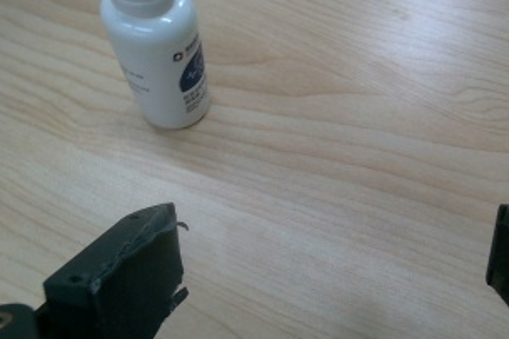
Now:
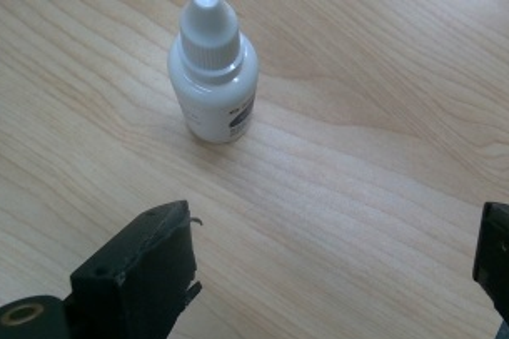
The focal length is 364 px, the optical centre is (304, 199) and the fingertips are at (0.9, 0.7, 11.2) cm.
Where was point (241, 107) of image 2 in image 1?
[184, 51]
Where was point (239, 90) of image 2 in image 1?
[180, 23]
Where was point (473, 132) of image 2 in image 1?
[441, 83]
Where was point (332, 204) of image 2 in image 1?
[312, 169]
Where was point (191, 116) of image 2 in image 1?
[136, 78]
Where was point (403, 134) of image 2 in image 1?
[369, 95]
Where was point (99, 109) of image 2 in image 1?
[49, 117]
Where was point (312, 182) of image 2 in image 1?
[285, 151]
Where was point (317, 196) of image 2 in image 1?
[294, 164]
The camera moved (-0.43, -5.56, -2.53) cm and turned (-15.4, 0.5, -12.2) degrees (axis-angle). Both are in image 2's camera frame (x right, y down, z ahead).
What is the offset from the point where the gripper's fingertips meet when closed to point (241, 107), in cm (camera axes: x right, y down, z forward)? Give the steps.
Match in image 1: (184, 51)
Lens distortion: small
With the camera's turn undone = (184, 51) rotated by (15.4, -0.5, 12.2) degrees = (211, -109)
Shift in y = -109 - 107 = -216 px
Pixels from centre = -109 - 199 = -308 px
Depth = (focal length · move down - pixels from centre · move ahead) / shift = (364 · (-5.56) - (-308) · (-2.53)) / (-216) = (-2023.84 - 779.24) / (-216) = -2803.08 / (-216) = 13.0 cm
Right of the camera = (x - centre x) · depth / focal length = (241 - 304) · 13.0 / 364 = -2.2 cm
Down from the camera = (y - centre y) · depth / focal length = (107 - 199) · 13.0 / 364 = -3.3 cm
Offset = (right, down, depth) - fingertips = (-2.2, -3.3, 13.0) - (0.9, 0.7, 11.2) = (-3.1, -4.0, 1.8) cm
Between the fingers? no
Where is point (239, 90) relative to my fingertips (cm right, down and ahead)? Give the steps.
Match in image 1: (180, 23)
Lens distortion: small
With the camera's turn undone = (180, 23) rotated by (15.4, -0.5, 12.2) degrees = (211, -150)
Shift in y = -150 - 90 = -240 px
Pixels from centre = -150 - 199 = -349 px
Depth = (focal length · move down - pixels from centre · move ahead) / shift = (364 · (-5.56) - (-349) · (-2.53)) / (-240) = (-2023.84 - 882.97) / (-240) = -2906.81 / (-240) = 12.1 cm
Right of the camera = (x - centre x) · depth / focal length = (239 - 304) · 12.1 / 364 = -2.2 cm
Down from the camera = (y - centre y) · depth / focal length = (90 - 199) · 12.1 / 364 = -3.6 cm
Offset = (right, down, depth) - fingertips = (-2.2, -3.6, 12.1) - (0.9, 0.7, 11.2) = (-3.1, -4.3, 0.9) cm
Between the fingers? no
